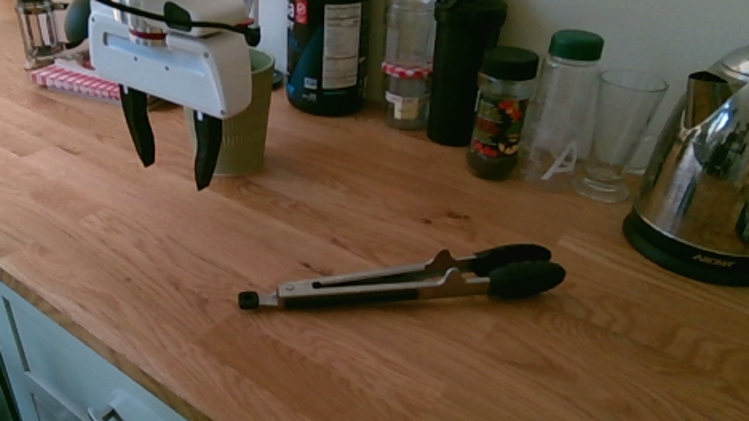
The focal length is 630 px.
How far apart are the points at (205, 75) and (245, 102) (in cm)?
4.5
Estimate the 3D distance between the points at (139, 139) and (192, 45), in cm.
17.0
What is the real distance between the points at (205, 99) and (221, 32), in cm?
6.4
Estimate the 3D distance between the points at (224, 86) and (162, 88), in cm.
8.8
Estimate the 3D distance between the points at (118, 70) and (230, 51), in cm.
15.3
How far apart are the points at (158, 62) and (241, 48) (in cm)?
9.1
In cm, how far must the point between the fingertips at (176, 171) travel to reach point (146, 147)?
4.5
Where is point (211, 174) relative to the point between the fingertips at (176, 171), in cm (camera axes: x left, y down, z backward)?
-4.2, 0.5, 2.5
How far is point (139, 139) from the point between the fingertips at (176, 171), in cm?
5.3
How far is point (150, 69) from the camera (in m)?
0.621
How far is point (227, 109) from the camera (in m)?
0.580
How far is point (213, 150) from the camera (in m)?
0.650
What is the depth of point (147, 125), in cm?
69.3
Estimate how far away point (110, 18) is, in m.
0.626
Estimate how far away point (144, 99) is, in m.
0.677
